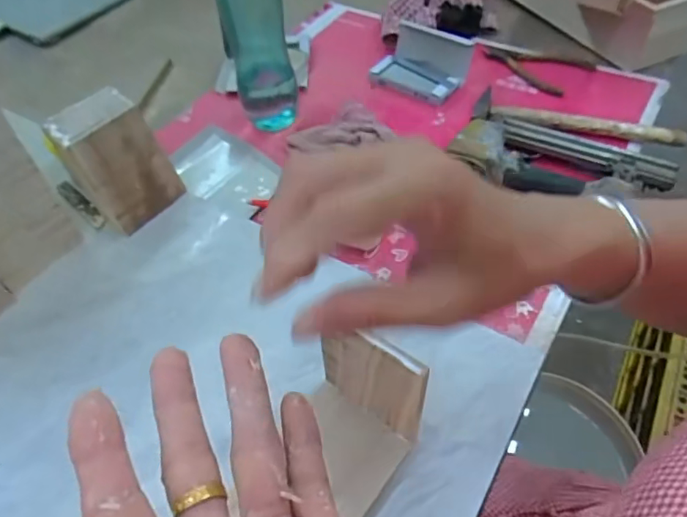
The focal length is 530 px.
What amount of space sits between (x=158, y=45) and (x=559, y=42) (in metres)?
0.654

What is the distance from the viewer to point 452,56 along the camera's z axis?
29.60 inches

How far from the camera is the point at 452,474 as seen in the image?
40.1 centimetres

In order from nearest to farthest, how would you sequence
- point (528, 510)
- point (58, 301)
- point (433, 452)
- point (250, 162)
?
point (433, 452)
point (528, 510)
point (58, 301)
point (250, 162)

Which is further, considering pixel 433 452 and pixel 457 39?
pixel 457 39

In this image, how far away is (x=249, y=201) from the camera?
60.9cm

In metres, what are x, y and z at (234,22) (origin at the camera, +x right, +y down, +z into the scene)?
(-0.134, -0.290, 0.645)

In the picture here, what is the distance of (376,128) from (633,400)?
73.4cm

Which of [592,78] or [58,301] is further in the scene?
[592,78]

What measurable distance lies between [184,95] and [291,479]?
0.731m

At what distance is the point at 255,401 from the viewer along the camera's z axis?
0.206 meters

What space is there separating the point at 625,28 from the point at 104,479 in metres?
0.778

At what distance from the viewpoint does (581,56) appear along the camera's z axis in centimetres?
77.9

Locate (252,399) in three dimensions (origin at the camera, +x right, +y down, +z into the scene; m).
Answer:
(-0.035, 0.055, 0.206)

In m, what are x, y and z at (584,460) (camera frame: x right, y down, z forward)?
(0.363, 0.305, 0.803)

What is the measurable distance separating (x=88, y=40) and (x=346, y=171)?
87.2 cm

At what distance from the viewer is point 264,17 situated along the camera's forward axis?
2.137ft

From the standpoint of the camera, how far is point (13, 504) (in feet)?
1.312

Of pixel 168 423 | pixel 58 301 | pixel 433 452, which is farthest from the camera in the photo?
pixel 58 301

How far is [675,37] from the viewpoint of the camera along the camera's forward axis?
0.731m

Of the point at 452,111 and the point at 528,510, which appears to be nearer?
the point at 528,510

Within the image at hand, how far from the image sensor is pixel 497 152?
22.14 inches

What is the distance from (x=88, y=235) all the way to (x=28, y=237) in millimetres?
65
